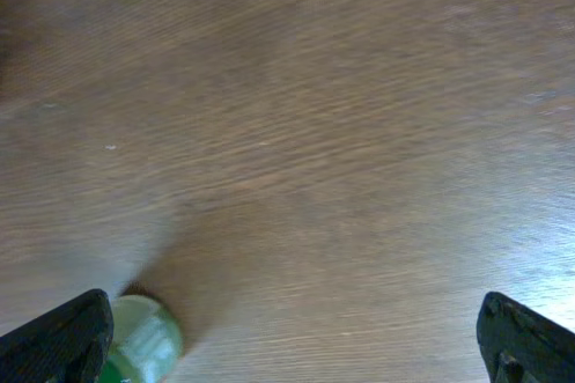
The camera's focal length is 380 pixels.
range to the green-lidded jar from gripper tips: 183 millimetres.
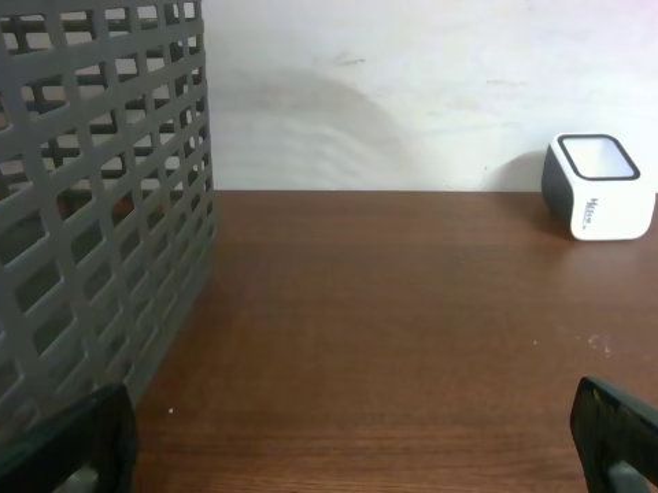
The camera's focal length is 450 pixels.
range to the basket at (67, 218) from gripper tips: 178 millimetres.
